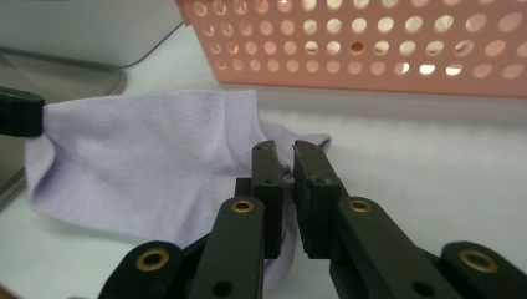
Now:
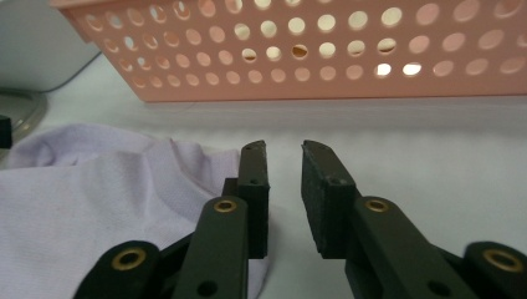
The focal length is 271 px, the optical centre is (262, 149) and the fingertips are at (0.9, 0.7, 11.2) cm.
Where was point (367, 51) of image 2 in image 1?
[416, 51]
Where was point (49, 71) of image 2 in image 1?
[129, 49]
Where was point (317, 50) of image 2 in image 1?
[372, 47]
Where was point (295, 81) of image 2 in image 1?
[347, 73]
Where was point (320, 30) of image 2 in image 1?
[378, 30]
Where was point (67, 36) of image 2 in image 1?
[149, 15]
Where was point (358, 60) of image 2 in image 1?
[407, 58]
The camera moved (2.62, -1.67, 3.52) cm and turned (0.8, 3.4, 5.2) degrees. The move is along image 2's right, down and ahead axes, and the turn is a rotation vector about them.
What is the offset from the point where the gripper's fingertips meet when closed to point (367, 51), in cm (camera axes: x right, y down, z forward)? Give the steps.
In image 1: (416, 51)
Lens distortion: small
With the camera's turn undone = (416, 51) rotated by (-0.8, -3.4, -5.2) degrees = (386, 46)
Shift in x = 386 - 367 = 19 px
Pixels from centre = 386 - 262 = 124 px
Depth = (focal length * move right - pixels from centre * move ahead) / shift = (271 * 2.62 - 124 * 3.52) / 19 = (710.02 - 436.48) / 19 = 273.54 / 19 = 14.4 cm
Right of the camera = (x - centre x) * depth / focal length = (367 - 262) * 14.4 / 271 = 5.6 cm
Down from the camera = (y - centre y) * depth / focal length = (51 - 149) * 14.4 / 271 = -5.2 cm
Offset = (right, down, depth) - fingertips = (5.6, -5.2, 14.4) - (0.9, 0.7, 11.2) = (4.7, -5.9, 3.2) cm
Between the fingers? no
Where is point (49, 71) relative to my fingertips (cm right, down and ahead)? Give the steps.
In image 1: (129, 49)
Lens distortion: small
With the camera's turn undone = (129, 49) rotated by (-0.8, -3.4, -5.2) degrees = (100, 64)
Shift in x = 100 - 49 = 51 px
Pixels from centre = 100 - 262 = -162 px
Depth = (focal length * move right - pixels from centre * move ahead) / shift = (271 * 2.62 - (-162) * 3.52) / 51 = (710.02 - (-570.24)) / 51 = 1280.26 / 51 = 25.1 cm
Right of the camera: about -20.0 cm
Down from the camera: about -7.3 cm
Offset = (right, down, depth) - fingertips = (-20.0, -7.3, 25.1) - (0.9, 0.7, 11.2) = (-20.9, -8.0, 13.9) cm
Between the fingers? no
